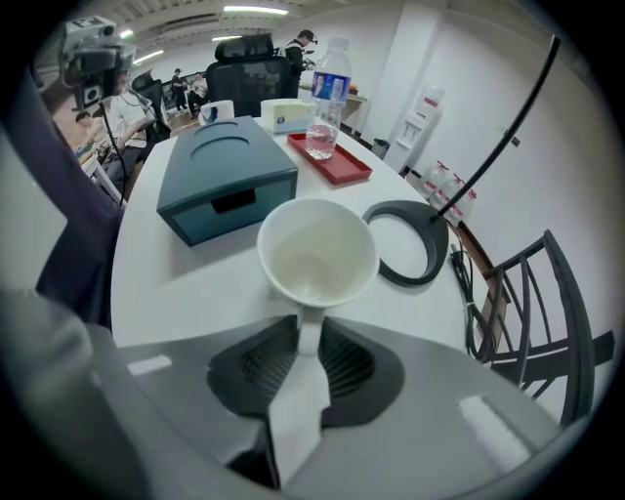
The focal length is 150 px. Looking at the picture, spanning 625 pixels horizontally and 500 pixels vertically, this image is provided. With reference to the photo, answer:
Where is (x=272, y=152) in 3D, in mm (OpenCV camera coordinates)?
(-46, -112, 160)

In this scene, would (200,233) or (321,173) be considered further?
(321,173)

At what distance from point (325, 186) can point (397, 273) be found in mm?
183

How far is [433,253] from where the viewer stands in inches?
7.70

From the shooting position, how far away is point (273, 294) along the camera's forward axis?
14.5cm

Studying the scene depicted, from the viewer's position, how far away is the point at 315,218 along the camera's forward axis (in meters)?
0.130

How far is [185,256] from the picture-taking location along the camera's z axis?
149 millimetres

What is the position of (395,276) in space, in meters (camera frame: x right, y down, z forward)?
(0.107, 0.040, 0.167)

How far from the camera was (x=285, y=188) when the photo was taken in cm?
16.6

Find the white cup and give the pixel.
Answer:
(317,255)

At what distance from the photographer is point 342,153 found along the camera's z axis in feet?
1.026

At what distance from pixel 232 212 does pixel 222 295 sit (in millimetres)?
92

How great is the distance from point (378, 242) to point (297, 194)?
5.70 inches

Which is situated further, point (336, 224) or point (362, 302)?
point (362, 302)

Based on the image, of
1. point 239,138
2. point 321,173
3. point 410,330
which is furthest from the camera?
point 321,173

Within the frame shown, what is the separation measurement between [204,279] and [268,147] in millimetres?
177

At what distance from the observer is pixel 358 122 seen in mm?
2327

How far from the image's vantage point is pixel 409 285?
0.167 m
